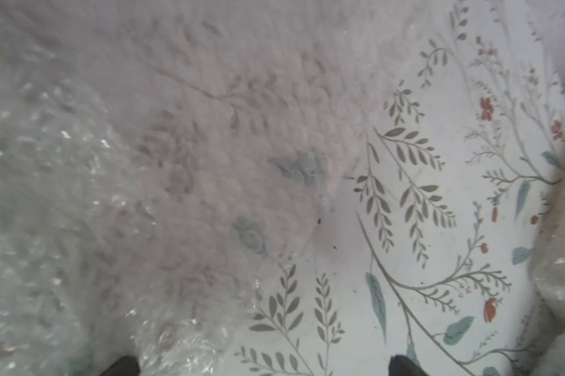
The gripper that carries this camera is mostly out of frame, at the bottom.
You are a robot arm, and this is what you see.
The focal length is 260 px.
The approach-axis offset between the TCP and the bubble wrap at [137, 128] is 27 mm.
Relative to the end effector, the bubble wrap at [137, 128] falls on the left.
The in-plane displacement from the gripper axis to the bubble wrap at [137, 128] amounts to 45 mm to the left and 74 mm up.
